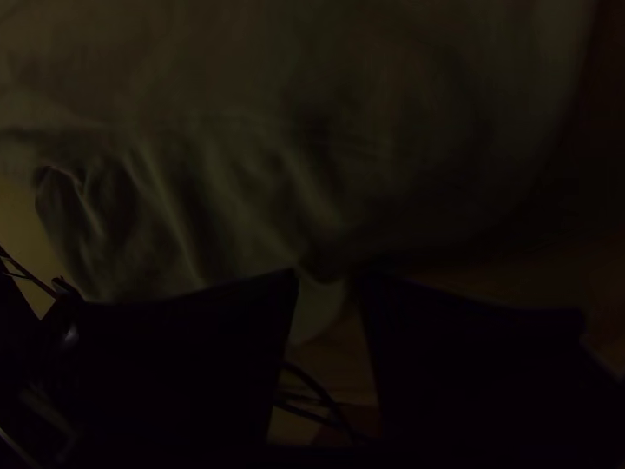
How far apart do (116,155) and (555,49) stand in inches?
6.36

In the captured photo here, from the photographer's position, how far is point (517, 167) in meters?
0.08

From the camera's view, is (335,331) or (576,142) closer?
(576,142)

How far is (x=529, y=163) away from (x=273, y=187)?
0.09m

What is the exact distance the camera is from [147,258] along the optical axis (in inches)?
5.10

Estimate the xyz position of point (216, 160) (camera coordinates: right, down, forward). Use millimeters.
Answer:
(-33, -25, 96)

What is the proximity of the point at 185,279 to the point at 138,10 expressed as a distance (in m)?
0.12

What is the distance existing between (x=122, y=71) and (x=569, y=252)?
0.636 feet

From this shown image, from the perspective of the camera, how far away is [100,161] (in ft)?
0.34

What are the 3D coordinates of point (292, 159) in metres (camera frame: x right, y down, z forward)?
(-0.006, -0.023, 0.091)

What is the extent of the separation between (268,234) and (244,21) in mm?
75

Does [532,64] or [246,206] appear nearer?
[532,64]

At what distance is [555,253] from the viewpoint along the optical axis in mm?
96

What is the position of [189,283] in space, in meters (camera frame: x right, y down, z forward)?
(-0.061, 0.026, 0.139)

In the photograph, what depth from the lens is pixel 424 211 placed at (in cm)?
9.5

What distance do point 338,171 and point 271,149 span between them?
0.87 inches

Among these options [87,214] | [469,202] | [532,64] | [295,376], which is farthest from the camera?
[295,376]

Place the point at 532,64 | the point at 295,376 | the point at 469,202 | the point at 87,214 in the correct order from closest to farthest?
1. the point at 532,64
2. the point at 469,202
3. the point at 87,214
4. the point at 295,376

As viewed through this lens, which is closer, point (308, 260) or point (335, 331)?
point (308, 260)

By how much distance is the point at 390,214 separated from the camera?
0.10 metres

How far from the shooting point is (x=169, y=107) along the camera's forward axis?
0.285ft

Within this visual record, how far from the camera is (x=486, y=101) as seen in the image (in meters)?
0.07

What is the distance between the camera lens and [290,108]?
81 millimetres
